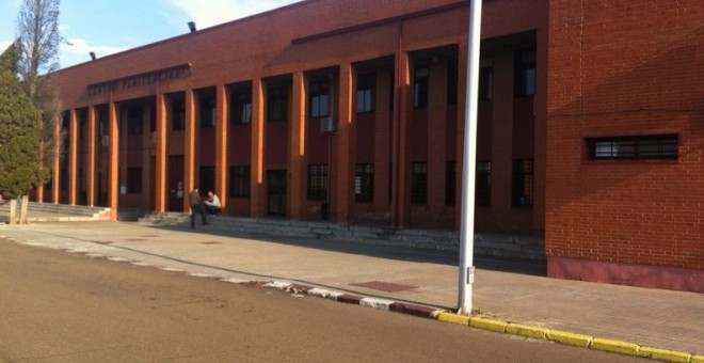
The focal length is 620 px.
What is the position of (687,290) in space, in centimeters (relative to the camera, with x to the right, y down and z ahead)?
(596, 194, 1100)

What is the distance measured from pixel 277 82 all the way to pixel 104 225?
410 inches

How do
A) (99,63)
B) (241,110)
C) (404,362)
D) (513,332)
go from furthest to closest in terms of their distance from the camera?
1. (99,63)
2. (241,110)
3. (513,332)
4. (404,362)

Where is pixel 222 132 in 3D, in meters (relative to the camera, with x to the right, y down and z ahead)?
(-5.86, -2.20, 28.03)

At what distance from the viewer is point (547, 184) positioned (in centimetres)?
1269

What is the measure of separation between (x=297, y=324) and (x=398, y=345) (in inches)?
64.4

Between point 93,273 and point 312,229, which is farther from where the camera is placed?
point 312,229

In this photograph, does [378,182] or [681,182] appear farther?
[378,182]

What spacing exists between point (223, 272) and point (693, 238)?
30.0 ft

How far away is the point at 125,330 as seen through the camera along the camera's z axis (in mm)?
7398

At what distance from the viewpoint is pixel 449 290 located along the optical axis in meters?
10.9

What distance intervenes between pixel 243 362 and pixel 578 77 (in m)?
9.14

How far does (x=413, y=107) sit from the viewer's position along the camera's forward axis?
74.1 ft

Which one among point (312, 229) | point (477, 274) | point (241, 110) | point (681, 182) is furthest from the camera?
point (241, 110)

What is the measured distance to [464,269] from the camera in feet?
28.8

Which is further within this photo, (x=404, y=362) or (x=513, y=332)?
(x=513, y=332)

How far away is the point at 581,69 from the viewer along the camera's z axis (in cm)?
1227

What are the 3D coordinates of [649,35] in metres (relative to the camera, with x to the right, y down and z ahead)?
(5.51, -2.70, 11.49)

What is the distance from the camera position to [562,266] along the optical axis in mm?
12445

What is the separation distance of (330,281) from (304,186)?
12.9 metres

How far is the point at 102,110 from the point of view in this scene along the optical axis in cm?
3741

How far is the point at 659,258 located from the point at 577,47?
4.36 metres

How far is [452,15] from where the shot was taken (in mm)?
19609
